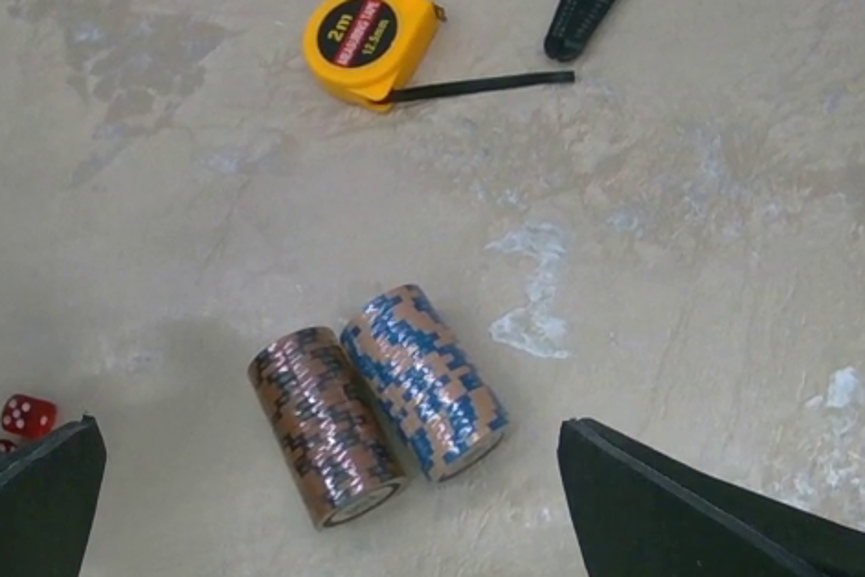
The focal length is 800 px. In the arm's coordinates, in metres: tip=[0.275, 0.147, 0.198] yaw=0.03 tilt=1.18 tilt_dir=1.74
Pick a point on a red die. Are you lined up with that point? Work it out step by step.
Red die: pixel (17, 421)
Spot straight below the gripper: (487, 518)
Offset right in the image: about -0.207 m
Offset up in the image: about 0.047 m
Image right, in the arm's axes = (cos(yaw), sin(yaw)) = (cos(0.03), sin(0.03)) = (1.000, 0.030)
Image up, in the arm's axes = (-sin(yaw), cos(yaw)) = (-0.030, 1.000)
Move = offset right * image right + offset up * image up = -0.207 * (1.000, 0.030) + 0.047 * (-0.030, 1.000) = (-0.208, 0.041) m
Target = tip + move = (0.275, 0.147) + (-0.208, 0.041) = (0.067, 0.188) m
Length of the move = sqrt((-0.208)^2 + 0.041^2) = 0.212 m
Lined up (within 0.02 m)? 0.212 >= 0.02, so no
